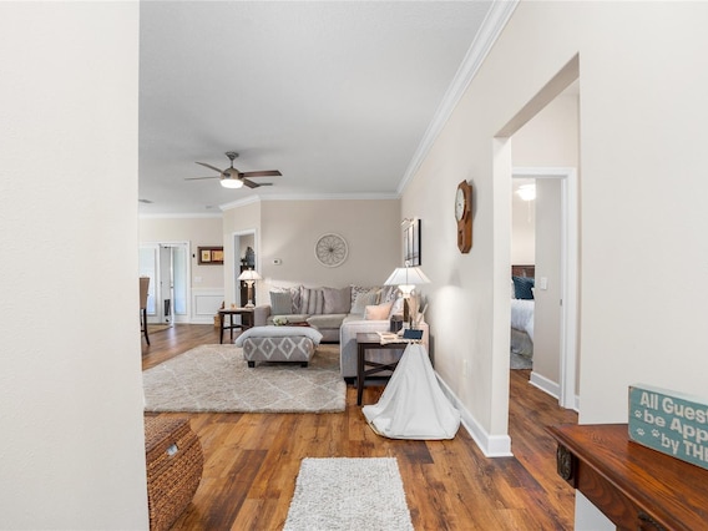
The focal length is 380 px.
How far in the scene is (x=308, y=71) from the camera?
2834 mm

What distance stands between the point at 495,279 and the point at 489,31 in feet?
4.98

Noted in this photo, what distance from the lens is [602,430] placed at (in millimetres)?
976

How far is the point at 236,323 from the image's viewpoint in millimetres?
8336

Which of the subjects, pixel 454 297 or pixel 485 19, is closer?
pixel 485 19

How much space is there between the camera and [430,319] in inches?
171

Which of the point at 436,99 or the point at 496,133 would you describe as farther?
the point at 436,99

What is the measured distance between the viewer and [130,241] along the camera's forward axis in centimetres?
109

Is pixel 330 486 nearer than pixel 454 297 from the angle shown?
Yes

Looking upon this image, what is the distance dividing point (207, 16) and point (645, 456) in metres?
2.74

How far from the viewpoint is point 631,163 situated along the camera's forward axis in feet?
4.09

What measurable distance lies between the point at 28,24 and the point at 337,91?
105 inches

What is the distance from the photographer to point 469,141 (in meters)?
2.91

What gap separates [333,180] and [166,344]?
13.2ft

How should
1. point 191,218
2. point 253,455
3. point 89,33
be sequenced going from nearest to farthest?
point 89,33, point 253,455, point 191,218

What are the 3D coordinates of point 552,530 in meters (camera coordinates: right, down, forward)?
(0.93, 1.24, 1.79)

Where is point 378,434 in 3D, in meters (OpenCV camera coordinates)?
(0.18, 1.26, 2.85)

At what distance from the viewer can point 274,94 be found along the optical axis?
3.19m

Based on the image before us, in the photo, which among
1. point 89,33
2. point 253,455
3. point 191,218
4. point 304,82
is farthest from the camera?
point 191,218

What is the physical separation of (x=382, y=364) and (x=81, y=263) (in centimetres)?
332

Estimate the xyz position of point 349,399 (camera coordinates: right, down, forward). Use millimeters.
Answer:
(-42, 1293, 3676)

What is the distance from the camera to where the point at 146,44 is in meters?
2.46

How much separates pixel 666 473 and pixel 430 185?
3834 millimetres
